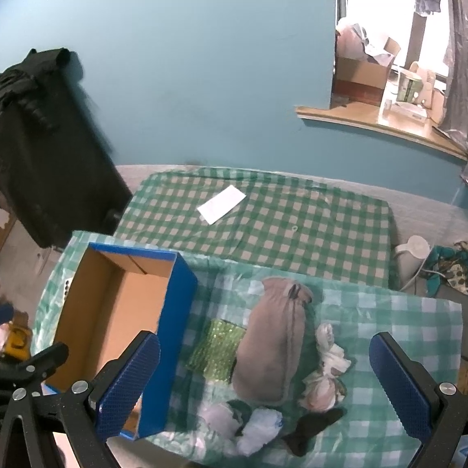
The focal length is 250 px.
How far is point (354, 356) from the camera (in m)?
0.403
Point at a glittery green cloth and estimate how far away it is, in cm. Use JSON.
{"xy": [213, 357], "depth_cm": 40.9}
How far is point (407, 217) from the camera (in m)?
1.013
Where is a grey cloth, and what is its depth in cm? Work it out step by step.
Location: (269, 348)
Opposite edges: (245, 334), (301, 348)
Apparent span = sqrt((301 - 245)^2 + (348 - 334)^2) = 58 px
True span: about 9.1 cm
Distance from the camera = focal length * true span / apparent span = 250 * 9.1 / 58 = 39.2 cm
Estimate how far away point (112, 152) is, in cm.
107.5
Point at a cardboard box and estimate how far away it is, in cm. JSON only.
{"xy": [124, 291], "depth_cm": 49.0}
